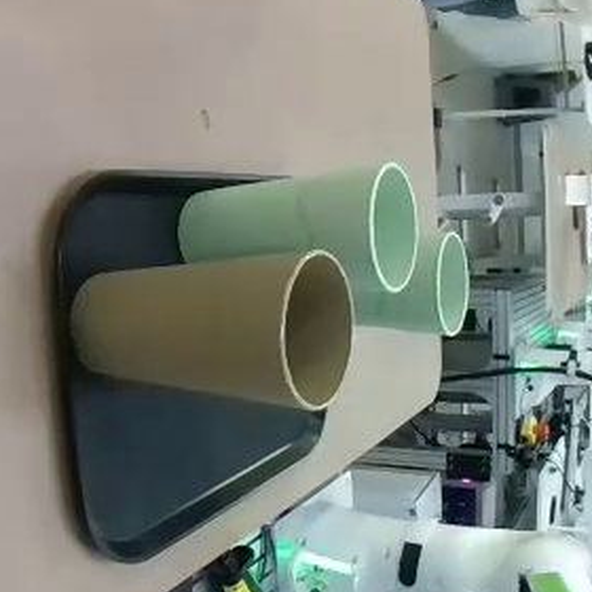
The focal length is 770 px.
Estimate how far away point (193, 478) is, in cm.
57.3
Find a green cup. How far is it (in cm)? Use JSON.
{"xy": [354, 214], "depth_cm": 47.2}
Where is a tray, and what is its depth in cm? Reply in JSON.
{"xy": [161, 459], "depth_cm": 53.8}
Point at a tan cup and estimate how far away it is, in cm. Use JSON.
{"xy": [254, 330], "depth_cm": 38.1}
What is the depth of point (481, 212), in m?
2.309
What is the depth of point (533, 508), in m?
2.409
